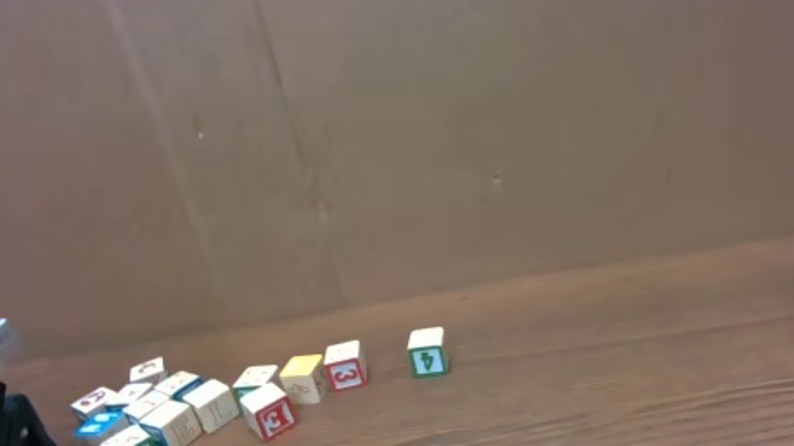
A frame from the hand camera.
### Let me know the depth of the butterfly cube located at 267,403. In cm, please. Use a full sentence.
From the lens, the butterfly cube located at 267,403 is about 43.8 centimetres away.

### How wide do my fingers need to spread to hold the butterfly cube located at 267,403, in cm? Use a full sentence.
The breadth of the butterfly cube located at 267,403 is about 3.5 centimetres.

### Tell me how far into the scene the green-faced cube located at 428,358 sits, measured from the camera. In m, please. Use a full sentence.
The green-faced cube located at 428,358 sits 0.477 metres from the camera.

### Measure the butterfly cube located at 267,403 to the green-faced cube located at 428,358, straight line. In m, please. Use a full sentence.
Measured point to point, the butterfly cube located at 267,403 and the green-faced cube located at 428,358 are 0.134 metres apart.

